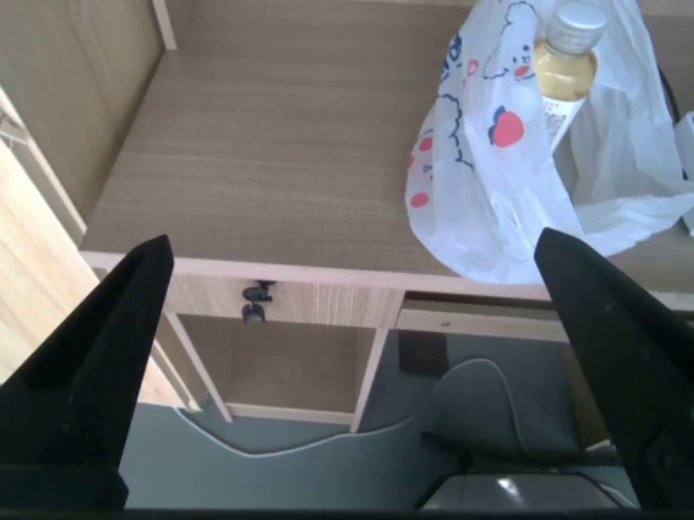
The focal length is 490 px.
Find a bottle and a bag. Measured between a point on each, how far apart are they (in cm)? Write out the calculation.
Bottle: at (564, 65), depth ≈ 36.6 cm
Bag: at (498, 188), depth ≈ 35.7 cm
Difference across the image ≈ 11.1 cm
Depth difference = 36.6 - 35.7 = 0.9 cm
Distance = sqrt(difference across the image^2 + depth difference^2) = sqrt(11.1^2 + 0.9^2) = 11.1 cm
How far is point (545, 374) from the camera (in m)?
1.09
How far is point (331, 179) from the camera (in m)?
0.49
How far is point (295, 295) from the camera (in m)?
0.50
